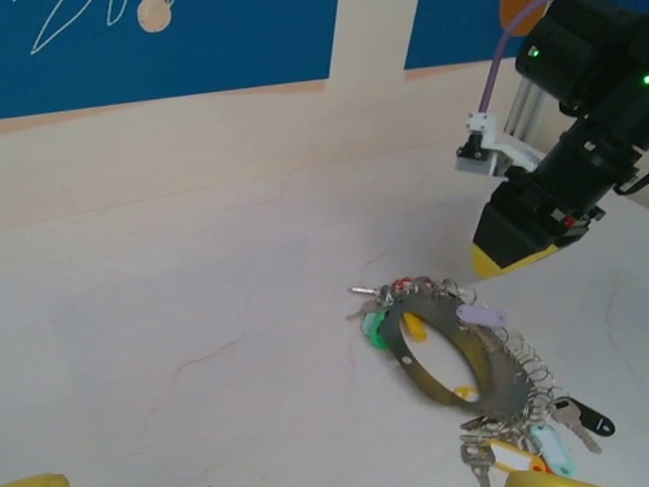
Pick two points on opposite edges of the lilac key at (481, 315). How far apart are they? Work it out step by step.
Actual span: about 5.1 cm
Opposite edges: (457, 310), (505, 320)
Span in pixels = sqrt((505 - 457)^2 + (320 - 310)^2) = 49 px
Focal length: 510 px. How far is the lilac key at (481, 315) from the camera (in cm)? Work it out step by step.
Depth = focal length * actual span / span in pixels = 510 * 5.1 / 49 = 53.1 cm
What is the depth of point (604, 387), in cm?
46.3
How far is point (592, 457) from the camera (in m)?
0.407
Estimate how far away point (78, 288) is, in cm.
52.2
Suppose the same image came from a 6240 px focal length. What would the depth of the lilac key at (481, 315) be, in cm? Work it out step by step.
Depth = focal length * actual span / span in pixels = 6240 * 5.1 / 49 = 649.5 cm
